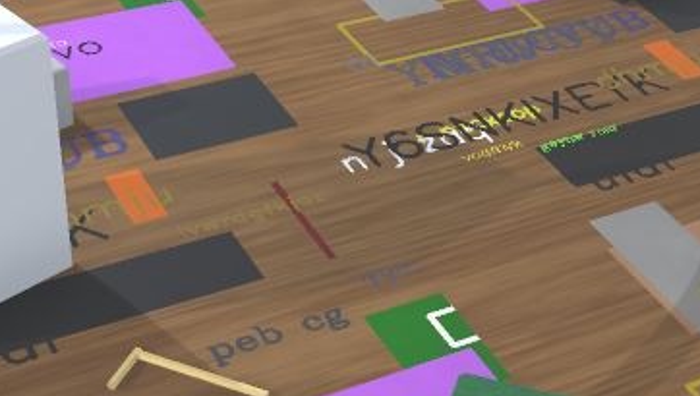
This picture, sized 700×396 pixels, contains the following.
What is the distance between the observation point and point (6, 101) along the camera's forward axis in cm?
53.3

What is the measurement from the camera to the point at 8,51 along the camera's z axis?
524 mm

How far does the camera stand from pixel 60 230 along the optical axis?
1.921 ft

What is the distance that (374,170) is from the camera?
670 millimetres

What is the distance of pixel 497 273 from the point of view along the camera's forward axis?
24.14 inches
